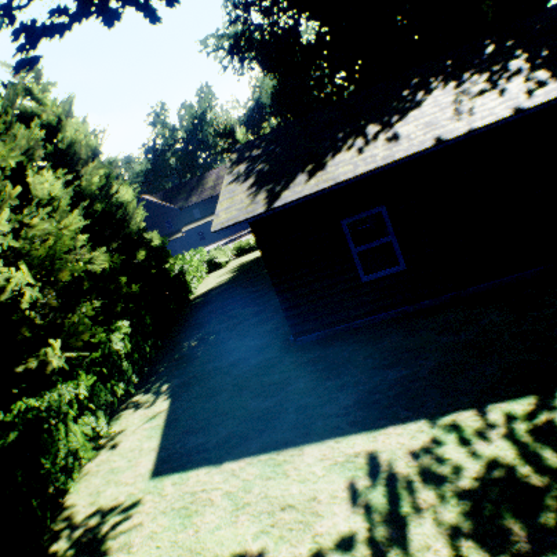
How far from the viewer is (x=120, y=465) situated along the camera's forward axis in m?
8.51

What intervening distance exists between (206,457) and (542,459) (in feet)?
16.3

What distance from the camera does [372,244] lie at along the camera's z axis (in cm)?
1088

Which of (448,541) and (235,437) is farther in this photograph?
(235,437)

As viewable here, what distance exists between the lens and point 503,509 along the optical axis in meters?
4.97

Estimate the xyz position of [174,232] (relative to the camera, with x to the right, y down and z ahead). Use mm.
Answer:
(-17364, -7646, 70936)

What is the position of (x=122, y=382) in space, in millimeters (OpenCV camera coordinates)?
(-4290, 2838, 11588)

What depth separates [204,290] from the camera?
85.6ft

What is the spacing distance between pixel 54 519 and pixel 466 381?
738 centimetres

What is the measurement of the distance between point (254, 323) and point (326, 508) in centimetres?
964

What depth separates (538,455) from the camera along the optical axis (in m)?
5.55

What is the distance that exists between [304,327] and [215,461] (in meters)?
4.67

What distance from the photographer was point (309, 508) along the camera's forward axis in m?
5.81

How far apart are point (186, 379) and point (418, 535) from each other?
26.6 feet

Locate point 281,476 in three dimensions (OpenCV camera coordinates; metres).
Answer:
(0.01, 2.91, 6.61)

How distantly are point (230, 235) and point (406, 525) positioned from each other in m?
63.8

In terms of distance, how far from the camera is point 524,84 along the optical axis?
965 cm

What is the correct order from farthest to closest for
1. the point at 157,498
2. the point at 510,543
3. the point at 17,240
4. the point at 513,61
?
the point at 513,61, the point at 17,240, the point at 157,498, the point at 510,543

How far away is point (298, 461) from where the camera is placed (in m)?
6.84

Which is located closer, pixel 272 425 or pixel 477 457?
pixel 477 457

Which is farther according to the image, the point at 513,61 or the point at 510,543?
the point at 513,61

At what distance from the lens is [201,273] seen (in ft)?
97.7

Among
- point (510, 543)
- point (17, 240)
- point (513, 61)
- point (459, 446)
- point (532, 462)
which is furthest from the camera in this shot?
point (513, 61)
